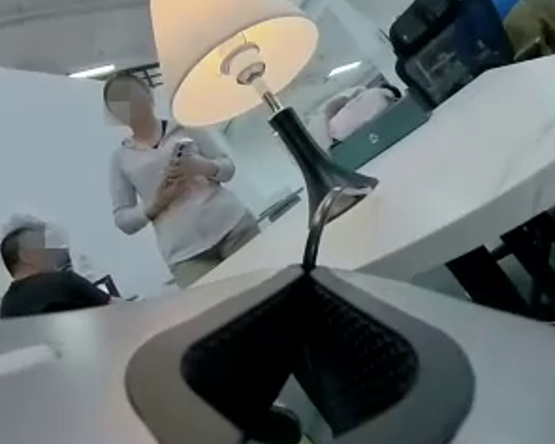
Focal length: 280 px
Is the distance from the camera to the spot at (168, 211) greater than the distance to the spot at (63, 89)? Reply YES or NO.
NO
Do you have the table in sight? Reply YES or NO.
YES
